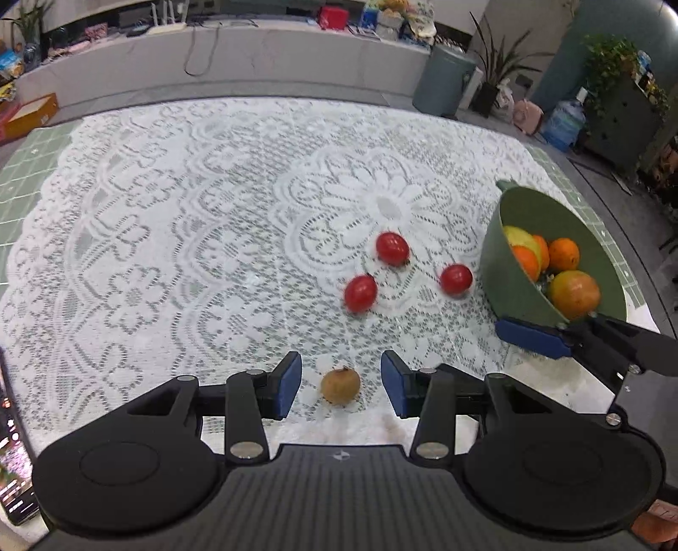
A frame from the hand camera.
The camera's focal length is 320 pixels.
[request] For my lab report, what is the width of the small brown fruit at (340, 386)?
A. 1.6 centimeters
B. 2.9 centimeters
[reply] B
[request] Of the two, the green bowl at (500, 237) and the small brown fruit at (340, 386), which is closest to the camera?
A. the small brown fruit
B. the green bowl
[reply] A
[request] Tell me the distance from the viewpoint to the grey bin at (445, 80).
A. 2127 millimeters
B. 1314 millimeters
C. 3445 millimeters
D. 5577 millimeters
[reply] B
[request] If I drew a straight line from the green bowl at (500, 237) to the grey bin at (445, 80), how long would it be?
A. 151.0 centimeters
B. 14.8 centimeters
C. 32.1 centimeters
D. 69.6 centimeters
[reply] A
